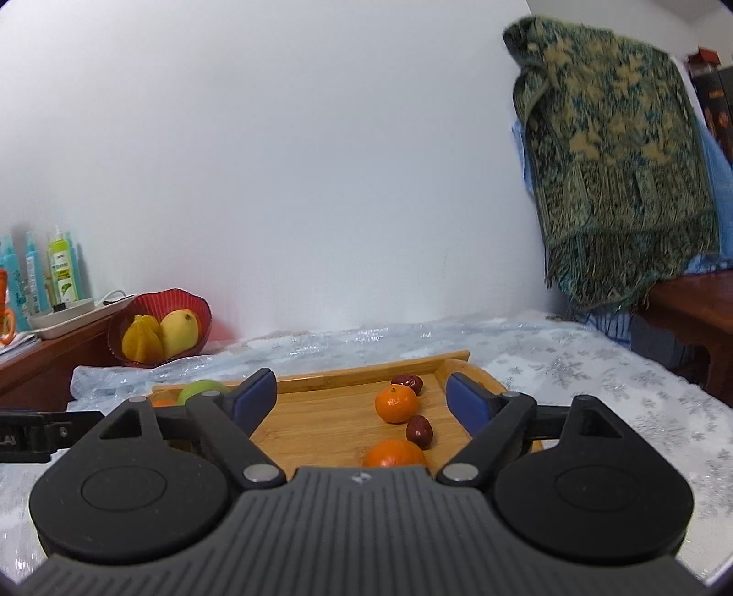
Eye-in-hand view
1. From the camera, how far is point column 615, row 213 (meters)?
It's roughly 0.539 m from the lens.
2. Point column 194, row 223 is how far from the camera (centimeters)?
About 67.3 cm.
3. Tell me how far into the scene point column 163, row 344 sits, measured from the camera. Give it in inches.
It's about 19.9 in away.
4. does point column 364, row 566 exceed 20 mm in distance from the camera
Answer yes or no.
yes
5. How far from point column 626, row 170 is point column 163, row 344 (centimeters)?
It's about 97.2 cm.
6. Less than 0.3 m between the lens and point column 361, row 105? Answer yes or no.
no
